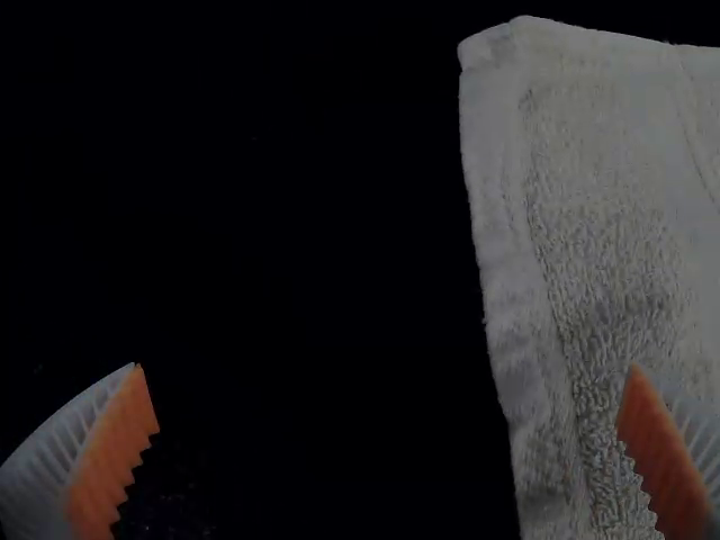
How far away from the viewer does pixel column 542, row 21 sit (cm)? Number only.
19.1
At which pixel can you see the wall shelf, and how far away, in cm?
not in view
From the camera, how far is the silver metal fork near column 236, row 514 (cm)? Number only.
not in the image
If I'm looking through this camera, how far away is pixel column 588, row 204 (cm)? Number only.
17.6
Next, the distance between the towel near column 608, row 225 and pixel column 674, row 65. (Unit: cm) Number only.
8.1
